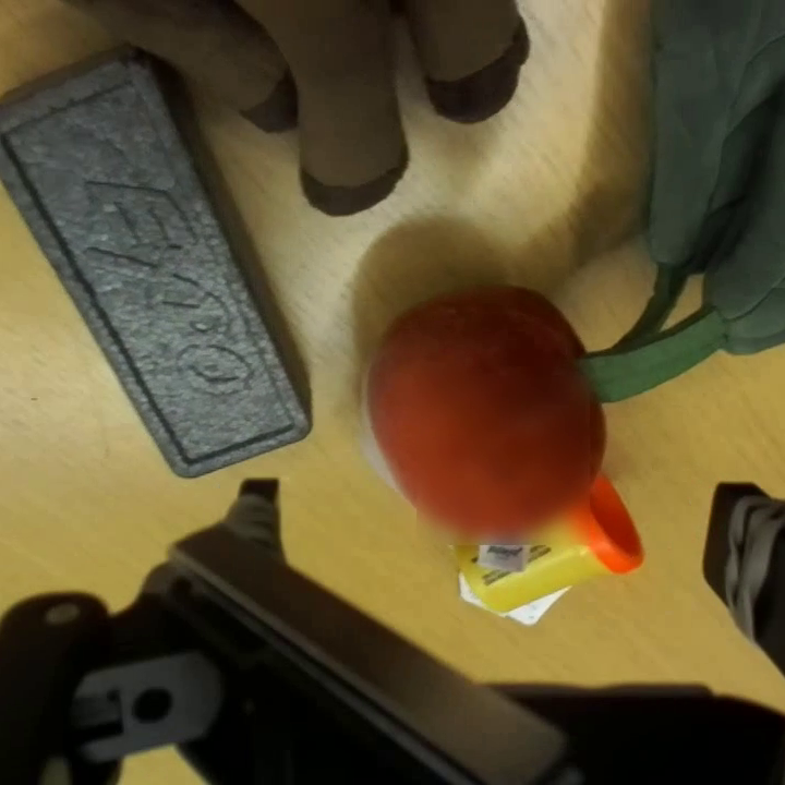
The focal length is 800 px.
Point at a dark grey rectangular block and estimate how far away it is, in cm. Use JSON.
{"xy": [87, 143], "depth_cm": 21.1}
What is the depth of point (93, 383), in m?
0.279
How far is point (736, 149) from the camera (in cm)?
21.6
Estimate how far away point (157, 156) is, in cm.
21.4
